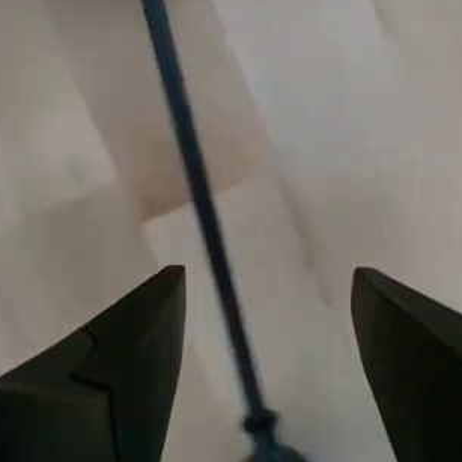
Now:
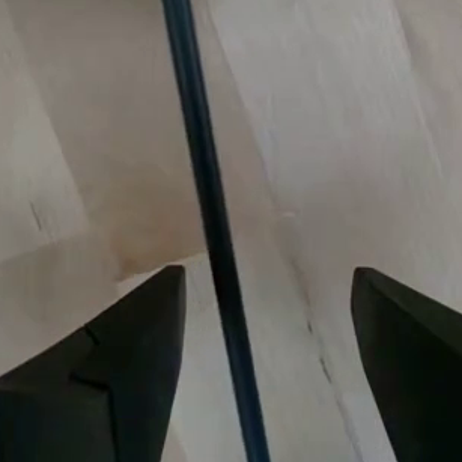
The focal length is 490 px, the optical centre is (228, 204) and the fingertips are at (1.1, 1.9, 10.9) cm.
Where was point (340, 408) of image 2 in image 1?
[340, 330]
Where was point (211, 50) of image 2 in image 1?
[209, 28]
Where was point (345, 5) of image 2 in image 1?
out of view
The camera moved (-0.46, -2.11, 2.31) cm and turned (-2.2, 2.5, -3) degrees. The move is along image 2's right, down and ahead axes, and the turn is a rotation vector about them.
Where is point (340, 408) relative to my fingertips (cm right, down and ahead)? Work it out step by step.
Same point in image 1: (340, 330)
Lens distortion: small
With the camera's turn undone = (340, 330) rotated by (2.2, -2.5, 3) degrees = (311, 314)
Shift in y = 314 − 408 = -94 px
Pixels from centre = 314 − 204 = 110 px
Depth = (focal length × move down − pixels from centre × move ahead) / shift = (490 × (-2.11) − 110 × 2.31) / (-94) = (-1033.9 − 254.1) / (-94) = -1288 / (-94) = 13.7 cm
Right of the camera = (x − centre x) × depth / focal length = (340 − 228) × 13.7 / 490 = 3.1 cm
Down from the camera = (y − centre y) × depth / focal length = (408 − 204) × 13.7 / 490 = 5.7 cm
From the fingertips = (right, down, depth) − fingertips = (3.1, 5.7, 13.7) − (1.1, 1.9, 10.9) = (2.0, 3.8, 2.8) cm
Is that point where the fingertips would close? no
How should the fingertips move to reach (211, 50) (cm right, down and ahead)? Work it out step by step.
Same point in image 1: (209, 28)
Lens distortion: small
With the camera's turn undone = (209, 28) rotated by (2.2, -2.5, 3) degrees = (197, 5)
Shift in y = 5 − 50 = -45 px
Pixels from centre = 5 − 204 = -199 px
Depth = (focal length × move down − pixels from centre × move ahead) / shift = (490 × (-2.11) − (-199) × 2.31) / (-45) = (-1033.9 − (-459.69)) / (-45) = -574.21 / (-45) = 12.8 cm
Right of the camera = (x − centre x) × depth / focal length = (211 − 228) × 12.8 / 490 = -0.4 cm
Down from the camera = (y − centre y) × depth / focal length = (50 − 204) × 12.8 / 490 = -4.0 cm
From the fingertips = (right, down, depth) − fingertips = (-0.4, -4.0, 12.8) − (1.1, 1.9, 10.9) = (-1.5, -5.9, 1.9) cm
Is that point where the fingertips would close? no
